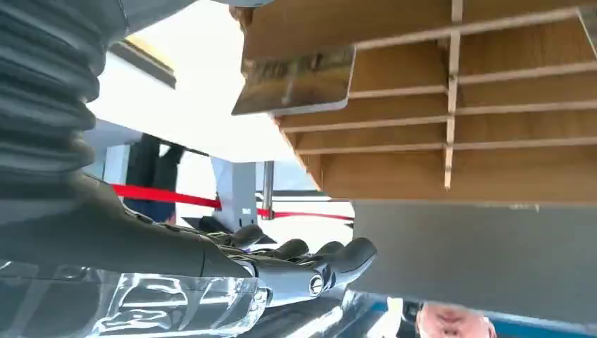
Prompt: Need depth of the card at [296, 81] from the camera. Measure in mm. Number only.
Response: 142

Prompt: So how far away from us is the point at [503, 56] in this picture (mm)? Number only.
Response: 142

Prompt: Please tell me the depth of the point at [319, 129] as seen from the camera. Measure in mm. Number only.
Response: 194

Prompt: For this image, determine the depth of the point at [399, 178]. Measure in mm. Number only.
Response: 242

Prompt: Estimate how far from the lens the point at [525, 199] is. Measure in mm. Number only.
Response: 205

